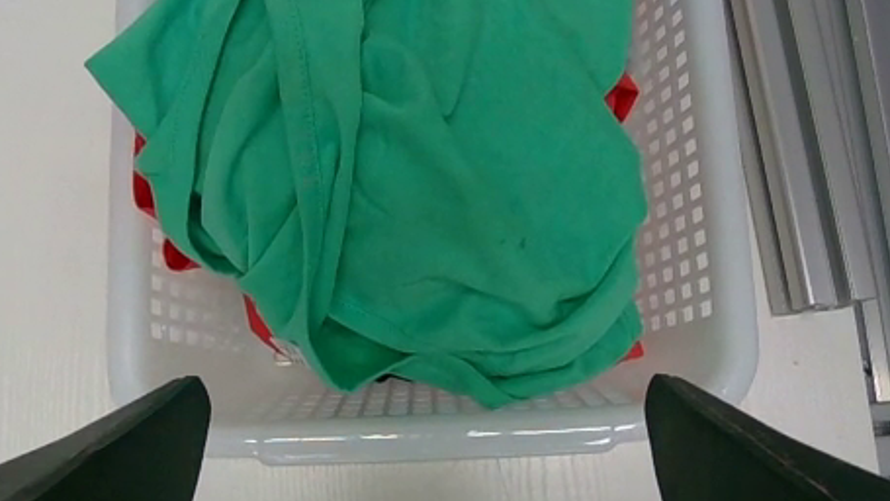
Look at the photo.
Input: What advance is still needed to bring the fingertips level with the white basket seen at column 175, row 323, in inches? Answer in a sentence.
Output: The gripper's remaining advance to be level with the white basket seen at column 175, row 323 is 4.9 inches.
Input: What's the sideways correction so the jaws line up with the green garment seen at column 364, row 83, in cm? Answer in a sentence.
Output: The TCP must translate sideways to align with the green garment seen at column 364, row 83, by 2.1 centimetres left.
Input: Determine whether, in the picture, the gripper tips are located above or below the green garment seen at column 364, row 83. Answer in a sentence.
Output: In the picture, the gripper tips are below the green garment seen at column 364, row 83.
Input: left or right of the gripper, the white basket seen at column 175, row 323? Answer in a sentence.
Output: To line up with the white basket seen at column 175, row 323, the gripper must shift left.
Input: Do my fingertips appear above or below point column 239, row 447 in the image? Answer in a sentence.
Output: In the image, the fingertips are above point column 239, row 447.
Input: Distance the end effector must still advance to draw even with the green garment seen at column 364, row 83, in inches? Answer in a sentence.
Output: Depth-wise, along the approach, the green garment seen at column 364, row 83 lies in front of the fingers by 5.4 inches.
